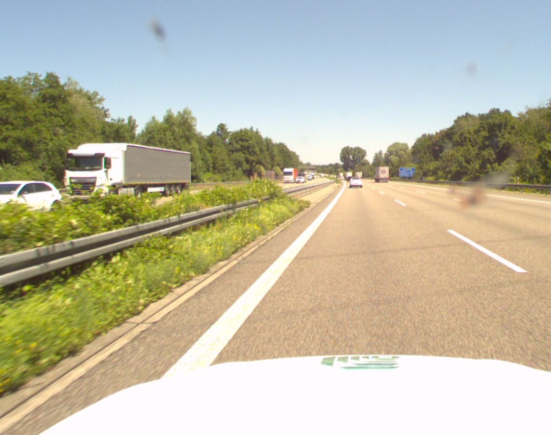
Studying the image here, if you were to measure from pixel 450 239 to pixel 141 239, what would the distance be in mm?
6762

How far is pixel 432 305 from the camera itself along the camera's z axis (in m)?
5.53

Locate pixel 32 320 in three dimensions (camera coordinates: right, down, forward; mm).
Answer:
(-1994, 836, 4597)

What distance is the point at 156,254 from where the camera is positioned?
767 centimetres

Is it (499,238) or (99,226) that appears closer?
(99,226)

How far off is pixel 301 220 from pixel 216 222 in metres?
4.95

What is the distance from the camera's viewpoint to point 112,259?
8223 millimetres

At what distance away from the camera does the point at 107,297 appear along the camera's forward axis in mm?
5898

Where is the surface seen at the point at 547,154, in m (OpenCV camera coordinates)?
(24.64, -5.51, 40.05)

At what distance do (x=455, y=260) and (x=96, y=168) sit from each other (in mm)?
27983

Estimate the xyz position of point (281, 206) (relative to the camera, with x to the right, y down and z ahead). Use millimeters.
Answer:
(359, -447, 19447)

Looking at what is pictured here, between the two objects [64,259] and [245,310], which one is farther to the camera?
[64,259]

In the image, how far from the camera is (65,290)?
6151 mm

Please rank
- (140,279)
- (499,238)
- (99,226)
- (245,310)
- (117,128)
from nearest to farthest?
(245,310) → (140,279) → (99,226) → (499,238) → (117,128)

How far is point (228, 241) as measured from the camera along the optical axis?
992 cm

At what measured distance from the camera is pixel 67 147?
43.6m

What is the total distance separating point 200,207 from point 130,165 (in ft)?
84.4

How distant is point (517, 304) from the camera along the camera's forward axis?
5.40 m

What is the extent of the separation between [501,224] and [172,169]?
33814mm

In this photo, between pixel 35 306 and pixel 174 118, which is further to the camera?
pixel 174 118

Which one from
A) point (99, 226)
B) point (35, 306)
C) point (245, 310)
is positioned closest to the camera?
point (35, 306)

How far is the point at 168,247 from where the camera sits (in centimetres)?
841

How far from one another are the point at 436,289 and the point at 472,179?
2370 inches
